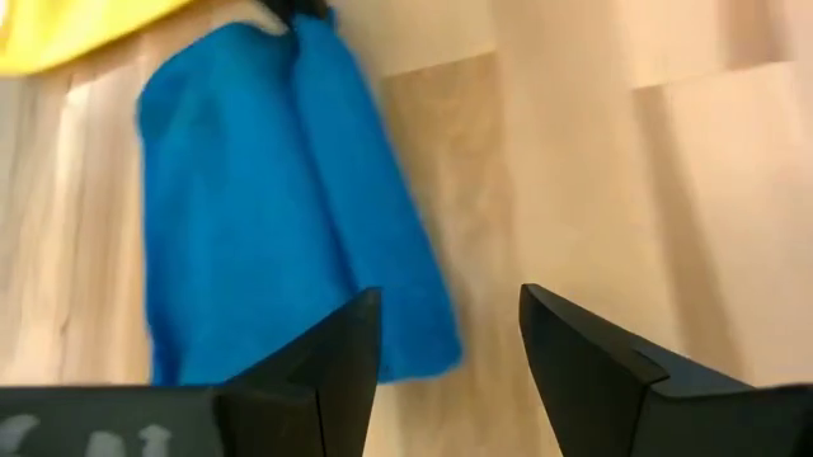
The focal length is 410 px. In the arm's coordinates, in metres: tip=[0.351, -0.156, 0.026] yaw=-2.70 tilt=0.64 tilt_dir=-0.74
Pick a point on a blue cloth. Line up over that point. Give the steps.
Blue cloth: at (283, 229)
Where the gripper would land: (469, 311)
Offset right in the image ≈ -0.069 m
Offset up in the image ≈ 0.032 m
Image right, in the arm's axes = (cos(yaw), sin(yaw)) = (cos(-2.70), sin(-2.70)) = (-0.904, -0.427)
Image up, in the arm's axes = (-sin(yaw), cos(yaw)) = (0.427, -0.904)
Move = offset right · image right + offset up · image up = -0.069 · (-0.904, -0.427) + 0.032 · (0.427, -0.904) = (0.076, 0.001) m
Goal = tip + move = (0.351, -0.156) + (0.076, 0.001) = (0.427, -0.155) m
Length of the move = √(0.076² + 0.001²) = 0.076 m
Already lined up (within 0.02 m)? 0.076 ≥ 0.02, so no
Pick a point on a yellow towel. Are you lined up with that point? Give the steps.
Yellow towel: at (52, 29)
Where the gripper would land: (469, 311)
Offset right in the image ≈ -0.227 m
Offset up in the image ≈ 0.158 m
Image right, in the arm's axes = (cos(yaw), sin(yaw)) = (cos(-2.70), sin(-2.70)) = (-0.904, -0.427)
Image up, in the arm's axes = (-sin(yaw), cos(yaw)) = (0.427, -0.904)
Move = offset right · image right + offset up · image up = -0.227 · (-0.904, -0.427) + 0.158 · (0.427, -0.904) = (0.273, -0.046) m
Goal = tip + move = (0.351, -0.156) + (0.273, -0.046) = (0.624, -0.202) m
Length of the move = √(0.273² + (-0.046)²) = 0.277 m
Lined up (within 0.02 m)? 0.277 ≥ 0.02, so no
